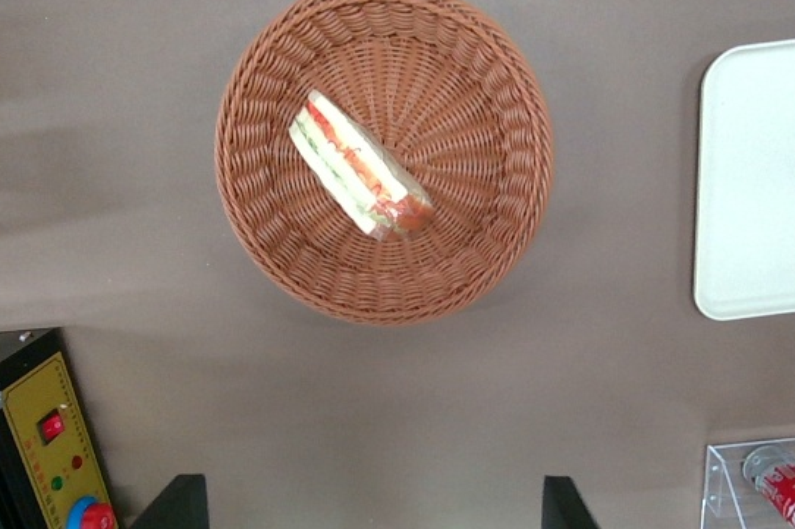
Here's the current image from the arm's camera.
Prompt: Which is nearer to the fingers' tips: the sandwich or the basket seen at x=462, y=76? Answer in a sentence.
Response: Of the sandwich and the basket, the one the claw is nearest to is the sandwich.

